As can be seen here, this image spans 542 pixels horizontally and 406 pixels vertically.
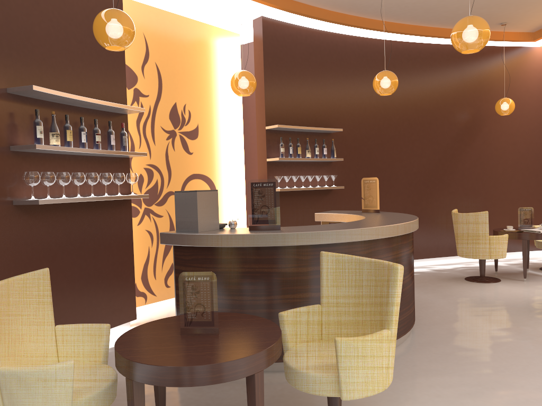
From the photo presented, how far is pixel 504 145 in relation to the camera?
842 cm

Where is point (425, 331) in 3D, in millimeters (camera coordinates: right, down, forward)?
(1494, 1244, 4530)

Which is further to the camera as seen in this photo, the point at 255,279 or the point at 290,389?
the point at 255,279

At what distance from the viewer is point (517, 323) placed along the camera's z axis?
4699 millimetres

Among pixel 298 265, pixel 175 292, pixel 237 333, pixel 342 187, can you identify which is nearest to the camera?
pixel 237 333

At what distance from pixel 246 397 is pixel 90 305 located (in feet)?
6.40

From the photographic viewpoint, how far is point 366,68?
7592mm

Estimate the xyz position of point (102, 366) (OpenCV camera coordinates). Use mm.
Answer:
(-955, 931, 2667)

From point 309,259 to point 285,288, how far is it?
0.29 meters

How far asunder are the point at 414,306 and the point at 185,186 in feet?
11.2

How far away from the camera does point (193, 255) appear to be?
3772mm

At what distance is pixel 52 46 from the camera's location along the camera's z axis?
4052 mm

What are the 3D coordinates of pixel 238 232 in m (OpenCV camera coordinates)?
(-0.26, 0.23, 3.70)

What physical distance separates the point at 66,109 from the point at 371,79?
5.04 metres

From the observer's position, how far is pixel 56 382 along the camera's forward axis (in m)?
2.14

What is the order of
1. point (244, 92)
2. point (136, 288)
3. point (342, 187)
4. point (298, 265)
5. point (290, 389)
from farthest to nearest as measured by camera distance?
point (342, 187)
point (136, 288)
point (244, 92)
point (298, 265)
point (290, 389)

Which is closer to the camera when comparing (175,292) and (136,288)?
(175,292)

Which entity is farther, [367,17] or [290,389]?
[367,17]

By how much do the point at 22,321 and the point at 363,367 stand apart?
1891 mm

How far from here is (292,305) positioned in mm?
3620

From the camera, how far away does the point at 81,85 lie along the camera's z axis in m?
4.34

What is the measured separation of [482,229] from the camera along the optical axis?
638 centimetres

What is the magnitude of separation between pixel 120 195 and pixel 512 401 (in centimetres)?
365
